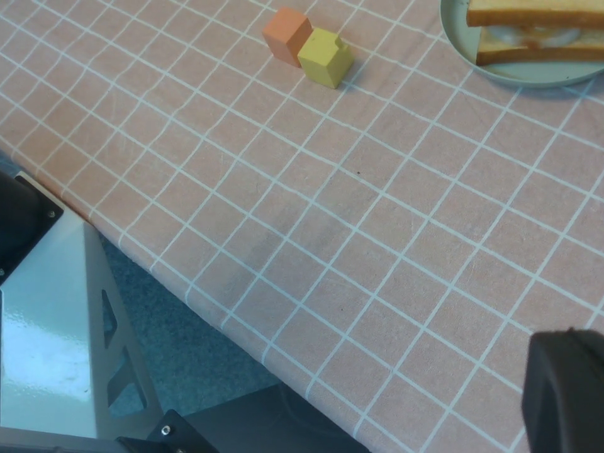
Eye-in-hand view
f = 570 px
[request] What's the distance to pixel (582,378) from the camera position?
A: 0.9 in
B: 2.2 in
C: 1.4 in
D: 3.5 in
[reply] D
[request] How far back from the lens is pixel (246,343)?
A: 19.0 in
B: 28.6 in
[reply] A
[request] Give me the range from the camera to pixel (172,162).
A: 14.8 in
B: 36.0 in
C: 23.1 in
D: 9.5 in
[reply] C
